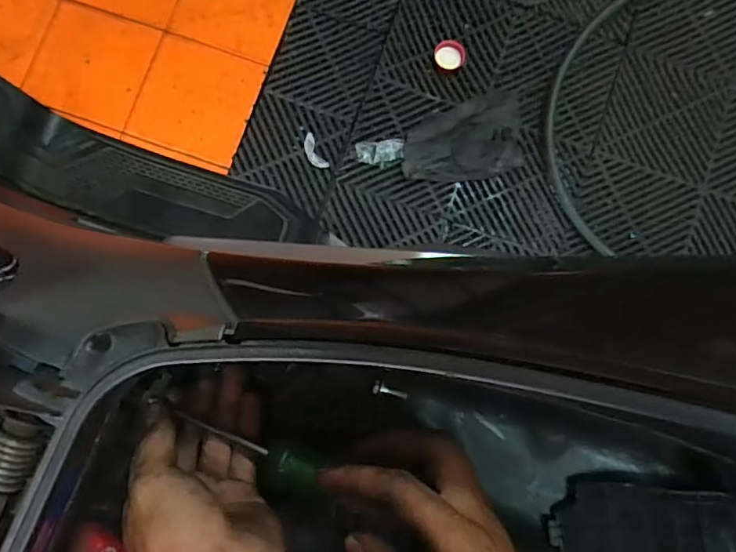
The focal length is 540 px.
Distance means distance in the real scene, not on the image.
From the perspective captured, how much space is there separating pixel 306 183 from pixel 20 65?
0.56 meters

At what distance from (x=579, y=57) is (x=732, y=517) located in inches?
34.28

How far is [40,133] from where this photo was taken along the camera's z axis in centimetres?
63.4

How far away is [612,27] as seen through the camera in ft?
3.20

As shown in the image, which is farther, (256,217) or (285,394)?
(256,217)

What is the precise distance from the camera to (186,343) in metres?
0.24

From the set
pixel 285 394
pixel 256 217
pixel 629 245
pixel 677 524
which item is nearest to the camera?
pixel 677 524

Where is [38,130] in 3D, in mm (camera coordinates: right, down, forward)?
(-389, -172, 633)

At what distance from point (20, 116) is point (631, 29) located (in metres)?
0.99

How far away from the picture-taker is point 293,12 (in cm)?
99.3

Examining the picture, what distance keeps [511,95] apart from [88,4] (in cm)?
79.9

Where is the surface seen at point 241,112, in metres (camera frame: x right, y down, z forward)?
(-0.226, -0.291, 0.955)

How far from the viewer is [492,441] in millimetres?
367

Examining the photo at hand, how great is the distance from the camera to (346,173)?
0.94 m

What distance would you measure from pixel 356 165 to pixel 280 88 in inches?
8.00

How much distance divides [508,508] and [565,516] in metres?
0.04

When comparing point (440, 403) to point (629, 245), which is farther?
point (629, 245)

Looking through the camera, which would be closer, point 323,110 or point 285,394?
point 285,394

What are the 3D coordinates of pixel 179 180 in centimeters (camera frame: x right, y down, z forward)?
(-22.4, -11.4, 64.0)

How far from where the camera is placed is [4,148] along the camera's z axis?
614mm

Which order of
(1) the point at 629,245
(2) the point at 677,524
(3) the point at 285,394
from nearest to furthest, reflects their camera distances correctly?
(2) the point at 677,524
(3) the point at 285,394
(1) the point at 629,245

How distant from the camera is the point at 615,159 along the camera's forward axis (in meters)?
0.95

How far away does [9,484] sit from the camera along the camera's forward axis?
24.2 centimetres
